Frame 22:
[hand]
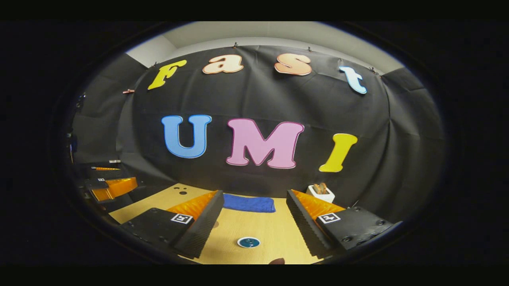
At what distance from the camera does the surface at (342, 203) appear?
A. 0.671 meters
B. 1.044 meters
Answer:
A
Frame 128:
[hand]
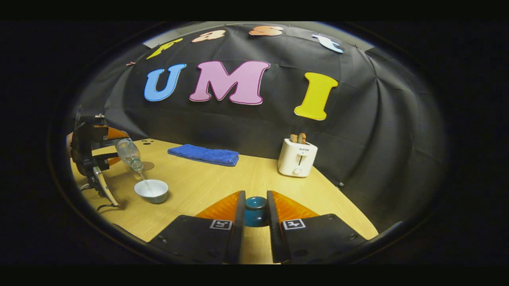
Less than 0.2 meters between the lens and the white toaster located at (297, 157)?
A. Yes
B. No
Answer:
B
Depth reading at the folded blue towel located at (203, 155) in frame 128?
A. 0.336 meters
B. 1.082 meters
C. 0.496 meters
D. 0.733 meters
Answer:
C
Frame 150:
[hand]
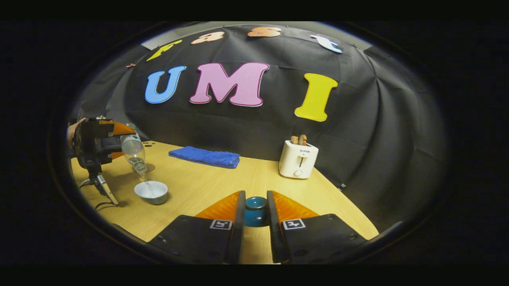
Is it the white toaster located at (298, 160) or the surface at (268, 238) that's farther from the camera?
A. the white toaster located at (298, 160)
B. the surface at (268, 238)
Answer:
A
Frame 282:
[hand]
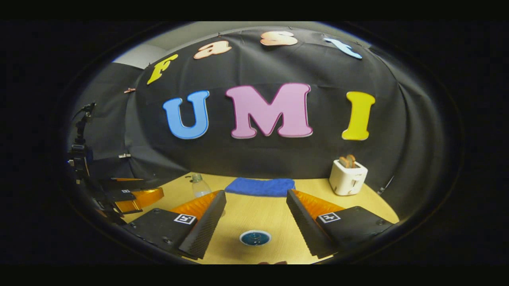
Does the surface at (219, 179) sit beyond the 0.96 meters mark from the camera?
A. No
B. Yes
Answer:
A
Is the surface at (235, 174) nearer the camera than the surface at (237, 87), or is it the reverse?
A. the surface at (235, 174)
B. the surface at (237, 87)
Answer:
B
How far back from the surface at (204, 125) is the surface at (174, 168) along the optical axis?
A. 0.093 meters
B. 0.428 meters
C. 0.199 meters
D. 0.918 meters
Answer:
C
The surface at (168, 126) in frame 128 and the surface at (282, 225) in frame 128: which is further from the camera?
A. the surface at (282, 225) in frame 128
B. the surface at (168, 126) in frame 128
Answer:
B
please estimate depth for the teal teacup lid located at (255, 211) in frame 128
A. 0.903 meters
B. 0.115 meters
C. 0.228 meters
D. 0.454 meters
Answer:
B
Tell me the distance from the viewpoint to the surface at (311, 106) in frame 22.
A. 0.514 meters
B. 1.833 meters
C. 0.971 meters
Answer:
A
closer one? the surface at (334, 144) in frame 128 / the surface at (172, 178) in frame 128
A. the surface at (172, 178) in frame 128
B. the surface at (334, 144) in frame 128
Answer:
A
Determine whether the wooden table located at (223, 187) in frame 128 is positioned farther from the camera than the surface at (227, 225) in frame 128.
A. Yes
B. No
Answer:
A
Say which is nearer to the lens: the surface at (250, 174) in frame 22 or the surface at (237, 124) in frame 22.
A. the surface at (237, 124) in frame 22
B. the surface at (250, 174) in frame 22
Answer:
A
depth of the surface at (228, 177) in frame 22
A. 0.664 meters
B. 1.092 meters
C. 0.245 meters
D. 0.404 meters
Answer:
A
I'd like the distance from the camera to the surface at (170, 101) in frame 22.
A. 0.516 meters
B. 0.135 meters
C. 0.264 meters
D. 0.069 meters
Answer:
A
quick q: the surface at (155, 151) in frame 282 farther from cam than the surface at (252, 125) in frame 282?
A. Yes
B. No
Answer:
A
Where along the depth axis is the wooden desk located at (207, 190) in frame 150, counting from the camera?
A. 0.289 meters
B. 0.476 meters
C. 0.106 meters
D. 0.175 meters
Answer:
A
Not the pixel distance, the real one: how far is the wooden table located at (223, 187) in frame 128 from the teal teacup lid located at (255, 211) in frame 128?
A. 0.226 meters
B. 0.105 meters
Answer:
A
